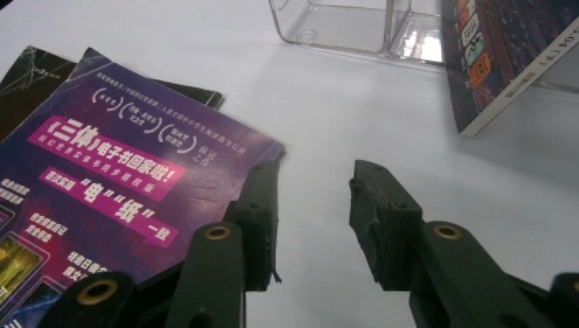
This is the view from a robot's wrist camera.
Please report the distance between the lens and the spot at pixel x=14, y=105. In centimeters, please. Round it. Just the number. 24
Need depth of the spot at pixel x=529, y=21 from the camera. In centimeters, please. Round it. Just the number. 10
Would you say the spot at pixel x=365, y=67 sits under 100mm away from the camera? no
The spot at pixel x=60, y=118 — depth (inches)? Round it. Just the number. 8
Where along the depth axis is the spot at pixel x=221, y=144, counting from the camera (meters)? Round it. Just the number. 0.17
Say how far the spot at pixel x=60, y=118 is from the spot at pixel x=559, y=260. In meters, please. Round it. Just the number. 0.29
